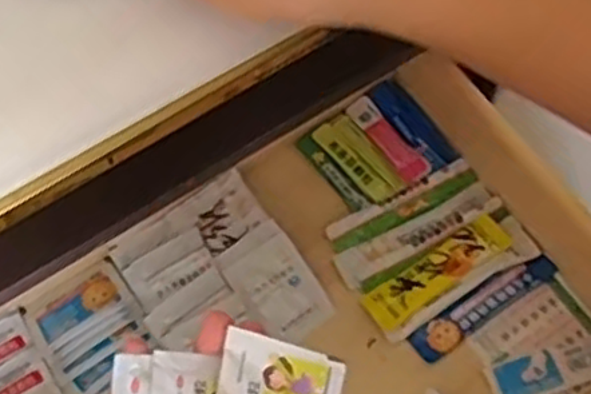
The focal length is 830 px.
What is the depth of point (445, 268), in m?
0.558
